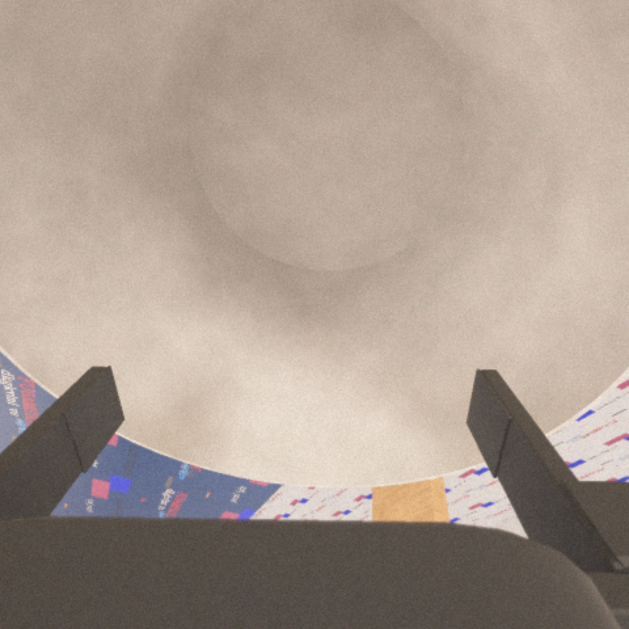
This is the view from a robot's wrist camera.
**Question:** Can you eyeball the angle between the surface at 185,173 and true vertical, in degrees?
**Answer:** 15

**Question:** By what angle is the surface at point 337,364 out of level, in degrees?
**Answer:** 81

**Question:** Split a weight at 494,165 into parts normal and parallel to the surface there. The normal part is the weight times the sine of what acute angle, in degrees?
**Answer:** 13

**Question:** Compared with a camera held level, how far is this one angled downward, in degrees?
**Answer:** 47

